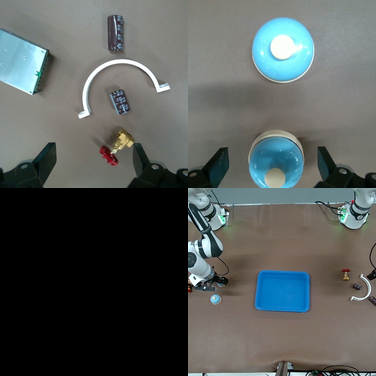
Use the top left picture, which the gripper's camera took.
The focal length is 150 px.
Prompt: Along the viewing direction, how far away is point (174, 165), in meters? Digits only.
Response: 0.345

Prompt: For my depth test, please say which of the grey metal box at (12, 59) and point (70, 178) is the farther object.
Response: point (70, 178)

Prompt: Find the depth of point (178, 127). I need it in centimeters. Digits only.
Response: 32.4

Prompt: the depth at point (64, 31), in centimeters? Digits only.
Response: 32.2

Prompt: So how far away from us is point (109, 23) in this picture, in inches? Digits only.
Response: 11.1

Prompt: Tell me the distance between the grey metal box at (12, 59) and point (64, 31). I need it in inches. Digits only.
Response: 4.7

